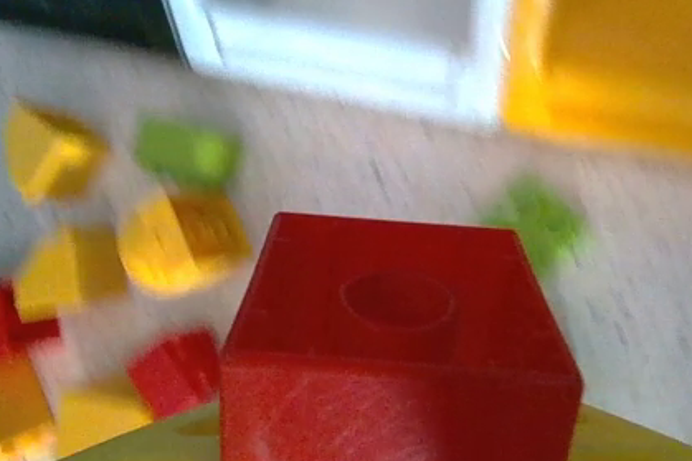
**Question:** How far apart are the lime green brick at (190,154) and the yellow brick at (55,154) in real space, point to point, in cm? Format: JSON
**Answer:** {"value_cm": 6.4}

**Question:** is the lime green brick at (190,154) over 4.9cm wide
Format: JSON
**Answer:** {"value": false}

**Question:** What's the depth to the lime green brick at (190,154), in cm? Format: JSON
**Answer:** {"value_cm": 24.7}

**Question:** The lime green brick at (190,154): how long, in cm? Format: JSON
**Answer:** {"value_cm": 4.1}

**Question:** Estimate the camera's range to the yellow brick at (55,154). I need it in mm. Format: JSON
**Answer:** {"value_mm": 265}

